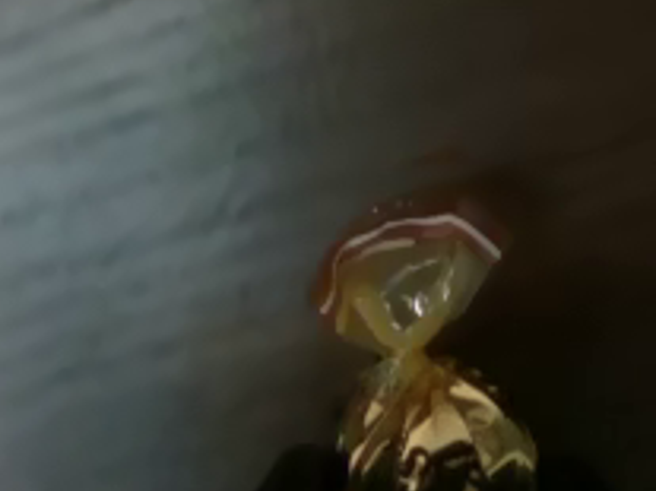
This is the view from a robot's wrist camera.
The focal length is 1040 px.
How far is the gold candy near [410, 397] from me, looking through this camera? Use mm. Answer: The gold candy near [410, 397] sits about 92 mm away.
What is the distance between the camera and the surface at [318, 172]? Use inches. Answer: Around 4.2 in.
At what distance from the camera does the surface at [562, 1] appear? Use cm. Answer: Roughly 10.2 cm from the viewpoint.
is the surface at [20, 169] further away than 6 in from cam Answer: No.
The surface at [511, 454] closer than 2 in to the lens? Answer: No.
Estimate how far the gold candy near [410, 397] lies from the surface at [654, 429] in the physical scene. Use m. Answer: I'd say 0.033 m.
